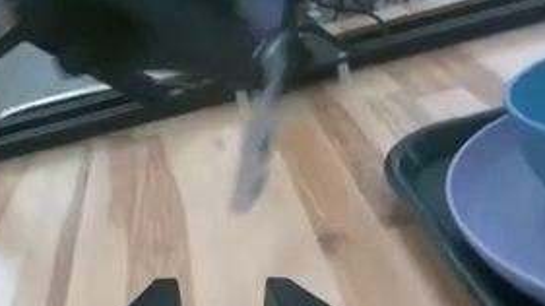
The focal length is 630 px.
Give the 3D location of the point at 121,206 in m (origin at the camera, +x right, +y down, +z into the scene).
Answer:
(-0.129, 0.045, 0.522)

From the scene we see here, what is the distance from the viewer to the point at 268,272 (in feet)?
1.344

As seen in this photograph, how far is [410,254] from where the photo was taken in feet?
1.326

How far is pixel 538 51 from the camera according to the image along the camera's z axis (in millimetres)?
644

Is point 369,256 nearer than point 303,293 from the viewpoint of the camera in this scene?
No

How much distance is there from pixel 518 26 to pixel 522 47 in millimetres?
59

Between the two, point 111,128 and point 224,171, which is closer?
point 224,171

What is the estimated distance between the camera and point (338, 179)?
0.500 metres

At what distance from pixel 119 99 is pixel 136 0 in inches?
20.70

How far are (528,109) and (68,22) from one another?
0.300 m

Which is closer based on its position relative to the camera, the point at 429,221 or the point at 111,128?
the point at 429,221

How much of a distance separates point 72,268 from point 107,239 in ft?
0.128

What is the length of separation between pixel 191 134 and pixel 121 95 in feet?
0.398

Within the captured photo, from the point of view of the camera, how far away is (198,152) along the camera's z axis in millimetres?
589

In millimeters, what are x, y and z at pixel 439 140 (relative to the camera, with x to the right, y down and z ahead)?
(119, -8, 490)

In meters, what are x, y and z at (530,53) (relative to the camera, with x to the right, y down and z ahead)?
(0.237, -0.092, 0.647)

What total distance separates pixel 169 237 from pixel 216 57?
0.298m

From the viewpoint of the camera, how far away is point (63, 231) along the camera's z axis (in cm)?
49.8

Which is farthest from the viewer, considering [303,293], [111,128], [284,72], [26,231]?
[111,128]

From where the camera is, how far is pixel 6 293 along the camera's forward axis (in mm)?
434

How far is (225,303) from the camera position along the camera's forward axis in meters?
0.388

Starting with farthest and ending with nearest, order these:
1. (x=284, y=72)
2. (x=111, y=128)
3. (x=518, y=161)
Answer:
1. (x=111, y=128)
2. (x=518, y=161)
3. (x=284, y=72)

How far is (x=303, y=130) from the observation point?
1.922 feet
